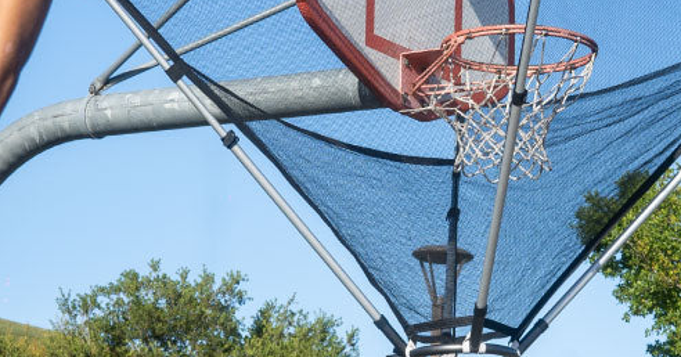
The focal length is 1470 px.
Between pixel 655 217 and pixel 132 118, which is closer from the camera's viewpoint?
pixel 132 118

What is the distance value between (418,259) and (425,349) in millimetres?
547

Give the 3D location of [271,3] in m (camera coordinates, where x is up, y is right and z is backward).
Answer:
(0.93, -0.36, -7.77)

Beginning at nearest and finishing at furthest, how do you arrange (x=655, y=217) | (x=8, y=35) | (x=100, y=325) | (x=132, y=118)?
1. (x=8, y=35)
2. (x=132, y=118)
3. (x=655, y=217)
4. (x=100, y=325)

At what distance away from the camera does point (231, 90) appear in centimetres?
767

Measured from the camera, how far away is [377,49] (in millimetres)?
8068

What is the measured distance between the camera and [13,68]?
60.6 inches

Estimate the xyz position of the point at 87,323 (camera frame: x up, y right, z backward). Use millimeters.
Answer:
(-3932, -6877, -40748)

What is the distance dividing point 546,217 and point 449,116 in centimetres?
82

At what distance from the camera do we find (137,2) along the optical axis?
781 cm

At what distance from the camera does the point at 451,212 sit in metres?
8.28

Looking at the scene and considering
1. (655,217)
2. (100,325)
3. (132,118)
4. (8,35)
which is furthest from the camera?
(100,325)

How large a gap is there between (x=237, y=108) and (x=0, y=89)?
620cm

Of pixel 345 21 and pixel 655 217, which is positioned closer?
pixel 345 21

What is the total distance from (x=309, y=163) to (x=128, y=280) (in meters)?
33.7

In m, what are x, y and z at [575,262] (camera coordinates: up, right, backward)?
(-0.47, 1.31, -8.21)

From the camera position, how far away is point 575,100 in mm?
7954

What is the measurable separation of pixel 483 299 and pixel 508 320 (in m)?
0.37

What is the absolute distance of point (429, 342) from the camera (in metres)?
8.08

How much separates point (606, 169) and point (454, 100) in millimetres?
955

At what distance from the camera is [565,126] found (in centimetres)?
799

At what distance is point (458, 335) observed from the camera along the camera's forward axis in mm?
8051

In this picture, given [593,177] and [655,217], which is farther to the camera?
[655,217]
